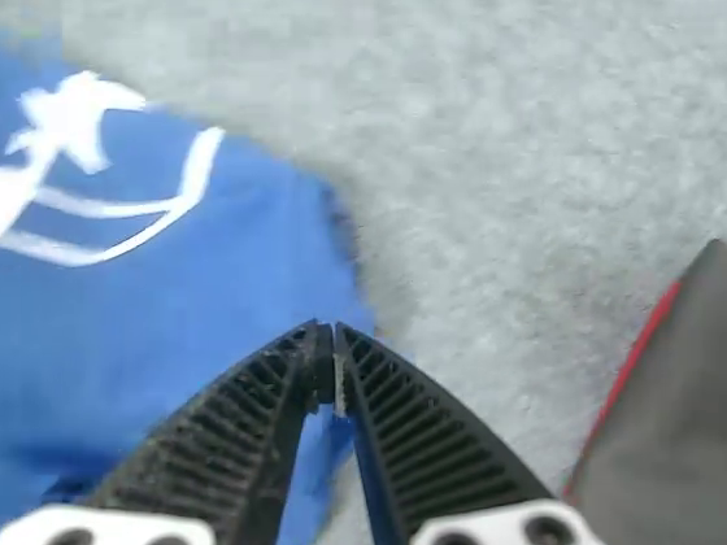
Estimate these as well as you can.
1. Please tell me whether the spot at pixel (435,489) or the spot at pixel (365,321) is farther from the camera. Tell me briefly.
The spot at pixel (365,321) is the more distant one.
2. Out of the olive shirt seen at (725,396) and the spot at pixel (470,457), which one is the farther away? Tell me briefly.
The olive shirt seen at (725,396), by depth.
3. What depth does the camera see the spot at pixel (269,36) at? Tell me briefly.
Somewhere near 8.4 in.
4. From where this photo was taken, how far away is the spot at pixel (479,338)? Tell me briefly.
It's roughly 9.2 in from the lens.
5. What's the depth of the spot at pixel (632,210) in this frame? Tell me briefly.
Estimated at 9.0 in.
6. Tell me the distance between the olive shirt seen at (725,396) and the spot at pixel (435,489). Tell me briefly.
Around 6.8 in, point to point.
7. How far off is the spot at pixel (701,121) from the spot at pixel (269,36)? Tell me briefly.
Straight line: 6.6 in.
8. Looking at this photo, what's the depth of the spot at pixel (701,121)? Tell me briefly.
About 8.9 in.
